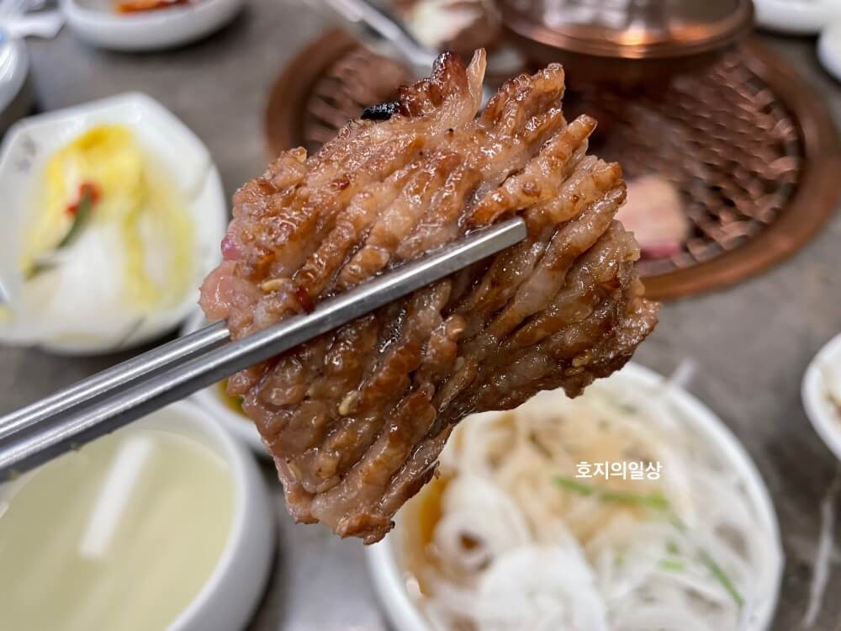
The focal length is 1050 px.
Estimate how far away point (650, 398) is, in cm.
38.5
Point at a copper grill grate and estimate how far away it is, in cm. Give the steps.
Pixel: (705, 151)
Edge pixels: (584, 91), (787, 202)
Size in pixels = √((787 − 584)² + (202 − 91)²) = 231 px
True size ≈ 11.4 cm
Depth = focal length × true size / size in pixels = 1050 × 11.4 / 231 = 51.8 cm
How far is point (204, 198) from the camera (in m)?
0.469
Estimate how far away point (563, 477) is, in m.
0.390
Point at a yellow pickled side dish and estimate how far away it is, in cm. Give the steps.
Pixel: (119, 214)
Edge pixels: (61, 148), (186, 289)
Size in pixels = √((186 − 61)² + (289 − 148)²) = 188 px
True size ≈ 8.3 cm
Depth = focal length × true size / size in pixels = 1050 × 8.3 / 188 = 46.4 cm
